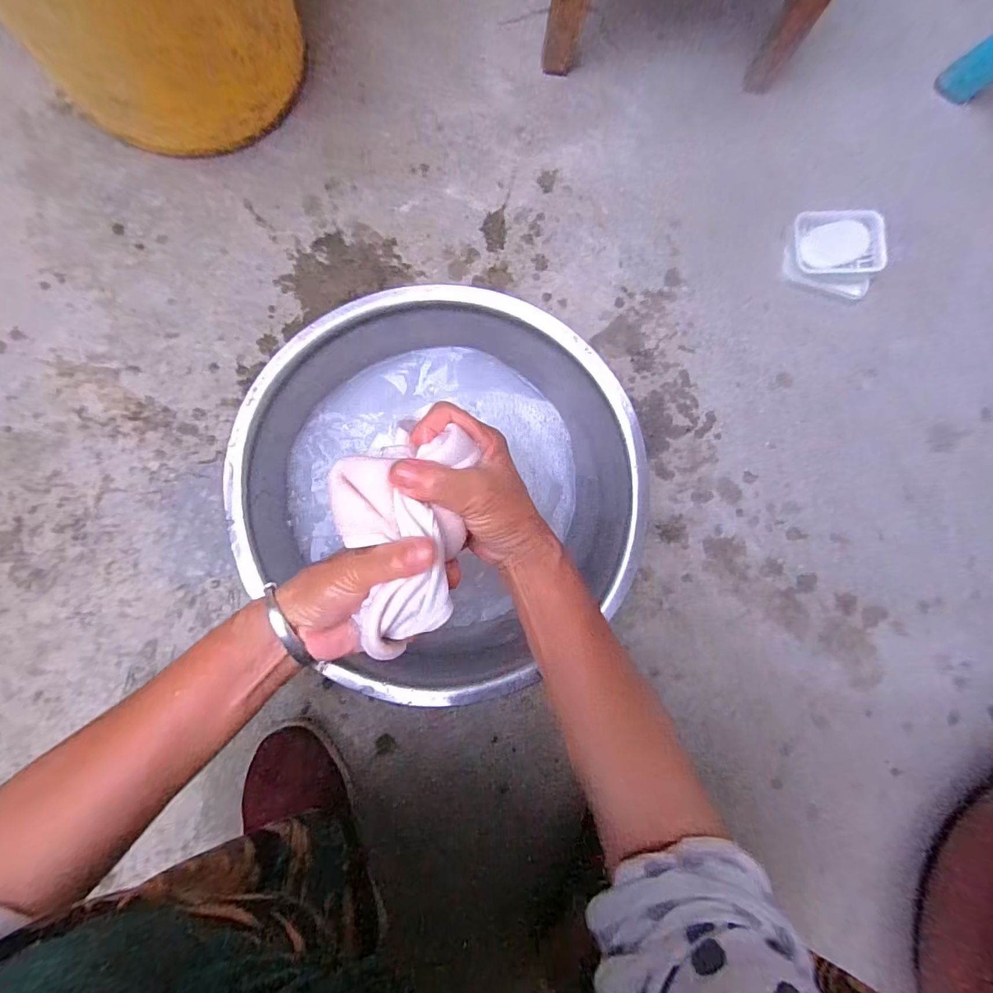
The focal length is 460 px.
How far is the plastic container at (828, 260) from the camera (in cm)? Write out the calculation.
Edges: (783, 254), (887, 254)
Physical size: about 13.1 cm
Size in pixels = 887 - 783 = 104 px
Depth = focal length * physical size / size in pixels = 460 * 13.1 / 104 = 57.9 cm
